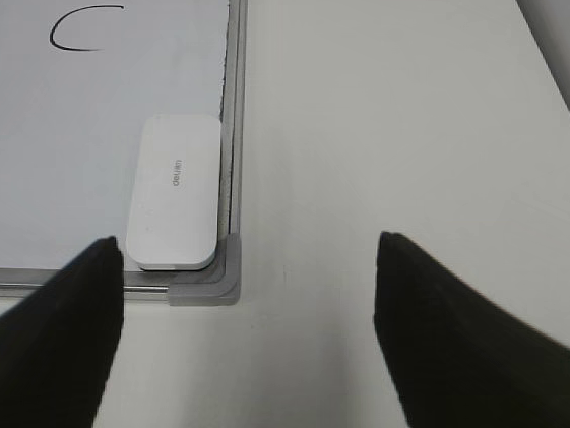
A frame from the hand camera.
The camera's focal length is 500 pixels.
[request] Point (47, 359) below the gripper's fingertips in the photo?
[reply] yes
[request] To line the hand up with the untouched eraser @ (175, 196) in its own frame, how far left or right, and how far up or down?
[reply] left 4.8 cm / down 9.1 cm
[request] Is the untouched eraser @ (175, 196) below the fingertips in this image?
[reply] no
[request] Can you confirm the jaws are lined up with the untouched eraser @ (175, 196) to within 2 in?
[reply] no
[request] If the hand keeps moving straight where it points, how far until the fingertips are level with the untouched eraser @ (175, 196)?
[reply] 21.0 cm
